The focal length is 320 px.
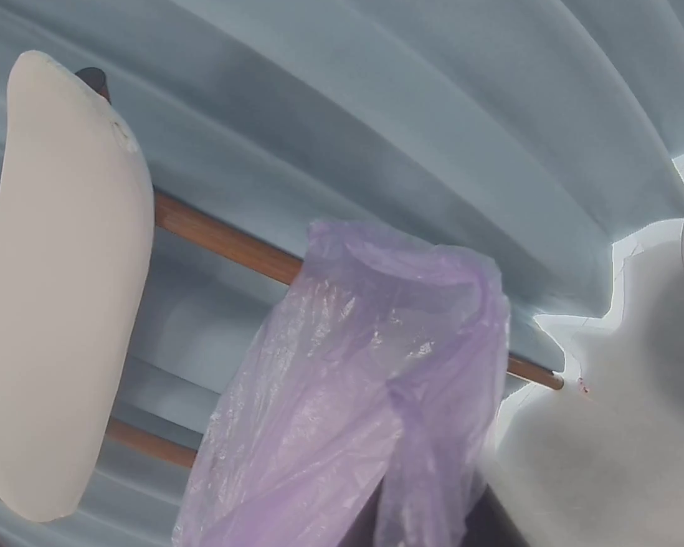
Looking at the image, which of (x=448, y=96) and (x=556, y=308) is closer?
(x=448, y=96)

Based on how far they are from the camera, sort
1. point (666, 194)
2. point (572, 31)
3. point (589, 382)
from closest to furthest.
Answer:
point (572, 31) < point (666, 194) < point (589, 382)

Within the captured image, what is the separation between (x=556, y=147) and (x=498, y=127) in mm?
79

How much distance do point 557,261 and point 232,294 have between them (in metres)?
0.418

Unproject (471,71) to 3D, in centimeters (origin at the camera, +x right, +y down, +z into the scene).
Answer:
(12.7, -21.7, 29.0)

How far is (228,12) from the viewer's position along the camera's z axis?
233 millimetres

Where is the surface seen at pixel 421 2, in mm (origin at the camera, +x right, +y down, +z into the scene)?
(62, -269, 256)

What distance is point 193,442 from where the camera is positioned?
41.2cm

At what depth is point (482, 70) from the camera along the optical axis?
28.5 centimetres

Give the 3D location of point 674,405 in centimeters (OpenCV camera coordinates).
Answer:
(43.3, 18.1, 26.1)

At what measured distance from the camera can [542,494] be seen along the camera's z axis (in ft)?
1.256

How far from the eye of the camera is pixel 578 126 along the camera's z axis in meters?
0.283

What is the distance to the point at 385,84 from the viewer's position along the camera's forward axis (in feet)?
0.924

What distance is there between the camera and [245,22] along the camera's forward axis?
23.8 cm

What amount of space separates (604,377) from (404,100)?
0.491 metres

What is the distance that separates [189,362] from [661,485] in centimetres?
63.5

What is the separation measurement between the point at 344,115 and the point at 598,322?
50.6cm

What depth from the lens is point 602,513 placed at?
0.283 meters

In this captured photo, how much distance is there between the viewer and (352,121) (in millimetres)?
271

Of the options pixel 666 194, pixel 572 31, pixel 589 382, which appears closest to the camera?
pixel 572 31

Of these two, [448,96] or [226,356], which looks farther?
[226,356]

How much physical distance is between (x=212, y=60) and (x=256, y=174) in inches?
4.56

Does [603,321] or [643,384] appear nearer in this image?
[643,384]
